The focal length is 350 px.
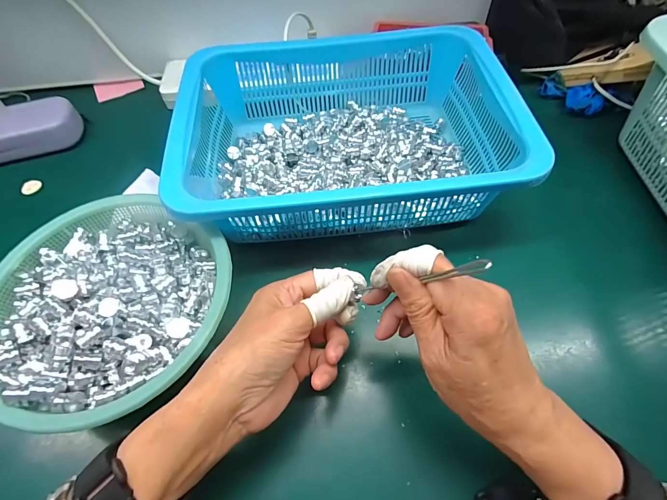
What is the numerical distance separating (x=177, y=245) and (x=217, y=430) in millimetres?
178

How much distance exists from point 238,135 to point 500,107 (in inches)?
11.30

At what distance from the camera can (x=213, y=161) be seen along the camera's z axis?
36.9 centimetres

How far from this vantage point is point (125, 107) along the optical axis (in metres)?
0.52

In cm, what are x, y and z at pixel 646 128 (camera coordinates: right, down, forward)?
(31.7, -12.4, 35.9)

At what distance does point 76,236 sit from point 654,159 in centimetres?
55.3

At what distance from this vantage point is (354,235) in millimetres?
357

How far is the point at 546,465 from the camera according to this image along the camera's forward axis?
183 millimetres

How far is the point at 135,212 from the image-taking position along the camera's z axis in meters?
0.34

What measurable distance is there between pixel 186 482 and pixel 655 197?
47.8cm

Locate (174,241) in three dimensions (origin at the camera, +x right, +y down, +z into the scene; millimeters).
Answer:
(-142, -8, 317)

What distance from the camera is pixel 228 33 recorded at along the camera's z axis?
57.4 cm

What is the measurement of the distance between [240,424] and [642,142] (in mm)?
460

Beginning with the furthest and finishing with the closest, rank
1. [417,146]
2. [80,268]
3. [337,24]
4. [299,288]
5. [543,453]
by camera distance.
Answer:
[337,24] > [417,146] > [80,268] > [299,288] > [543,453]

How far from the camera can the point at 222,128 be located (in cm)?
40.7

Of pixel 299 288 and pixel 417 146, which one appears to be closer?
pixel 299 288

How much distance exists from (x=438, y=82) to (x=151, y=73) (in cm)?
39.4

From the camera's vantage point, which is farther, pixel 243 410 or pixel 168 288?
pixel 168 288

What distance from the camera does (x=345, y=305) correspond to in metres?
0.24

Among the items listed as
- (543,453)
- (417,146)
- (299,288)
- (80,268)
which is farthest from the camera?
(417,146)

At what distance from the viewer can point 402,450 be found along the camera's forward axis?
0.26 meters

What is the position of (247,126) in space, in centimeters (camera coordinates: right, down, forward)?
(-10.5, -15.1, 43.1)

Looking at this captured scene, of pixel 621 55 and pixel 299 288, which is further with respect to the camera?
pixel 621 55
